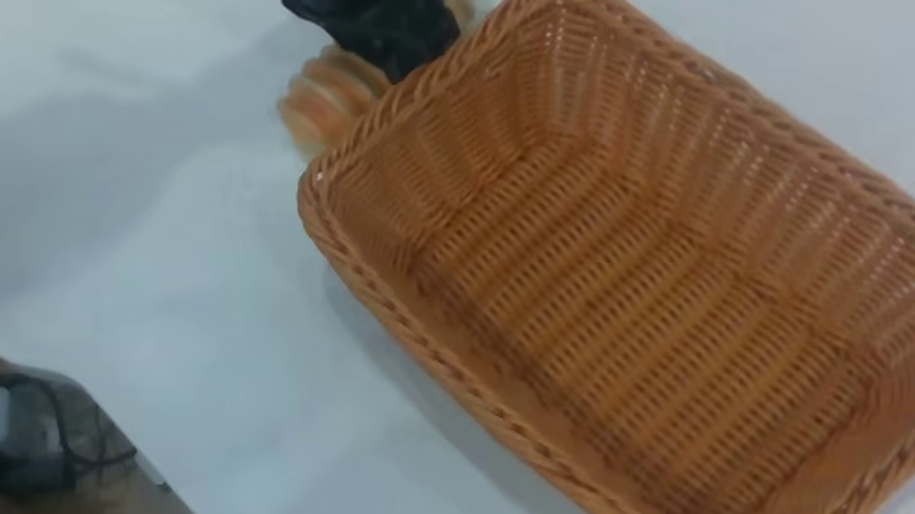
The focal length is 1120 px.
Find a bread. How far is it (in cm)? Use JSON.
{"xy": [317, 91], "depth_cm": 64.6}
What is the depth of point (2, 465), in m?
1.518
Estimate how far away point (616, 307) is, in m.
0.583
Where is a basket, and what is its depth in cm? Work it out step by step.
Position in the image: (344, 250)
Edge pixels: (405, 79), (906, 480)
Apparent size = √((906 - 405)² + (480 - 79)²) = 642 px
Physical size ≈ 29.0 cm
Distance = focal length × physical size / apparent size = 1120 × 29.0 / 642 = 50.6 cm
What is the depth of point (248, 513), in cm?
58.7
